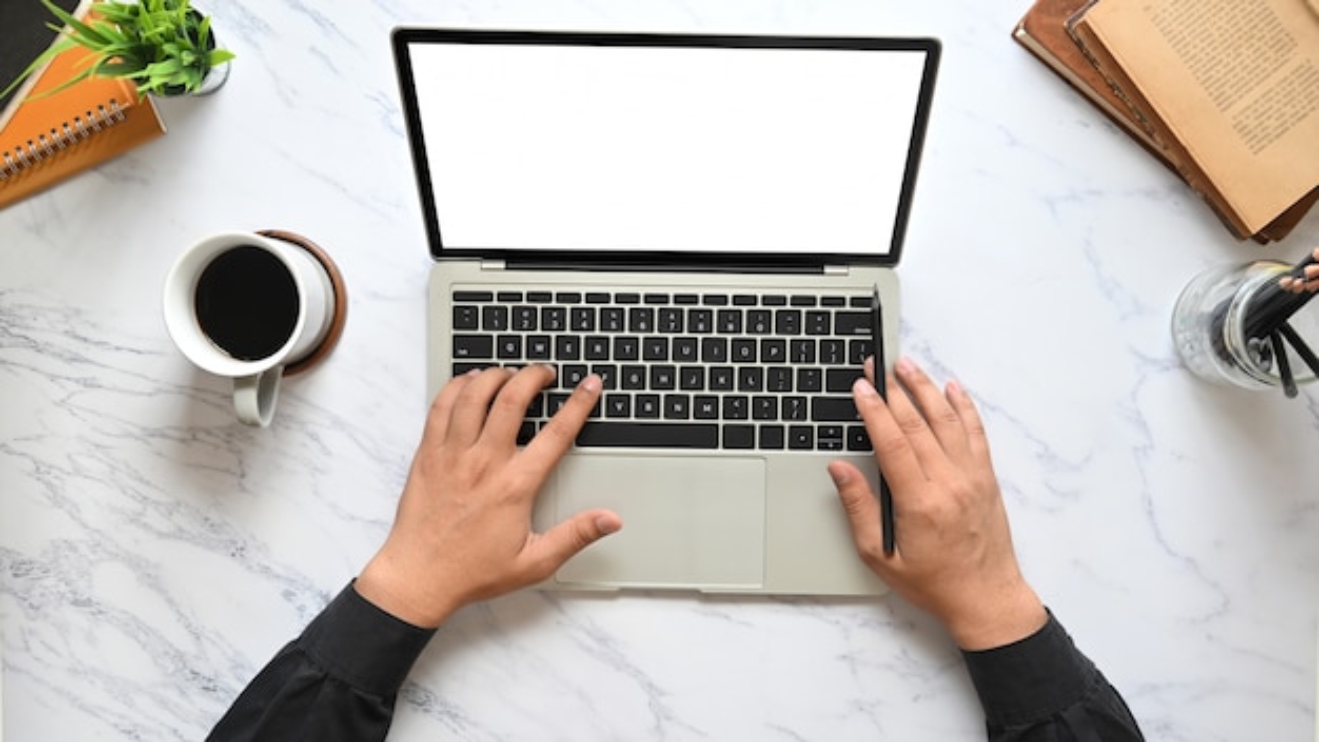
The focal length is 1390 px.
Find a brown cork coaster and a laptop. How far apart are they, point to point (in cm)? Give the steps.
Brown cork coaster: pixel (338, 300), depth ≈ 90.6 cm
Laptop: pixel (675, 272), depth ≈ 88.5 cm
Offset across the image ≈ 22.0 cm
Depth offset = 90.6 - 88.5 = 2.1 cm
Straight-line distance = sqrt(offset across the image^2 + depth offset^2) = sqrt(22.0^2 + 2.1^2) = 22.1 cm
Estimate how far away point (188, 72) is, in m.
0.873
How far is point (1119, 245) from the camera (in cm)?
91.1
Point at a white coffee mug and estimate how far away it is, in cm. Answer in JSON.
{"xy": [249, 313], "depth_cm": 85.4}
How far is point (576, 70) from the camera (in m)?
0.830
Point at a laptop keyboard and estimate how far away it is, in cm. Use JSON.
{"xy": [683, 365], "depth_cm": 88.2}
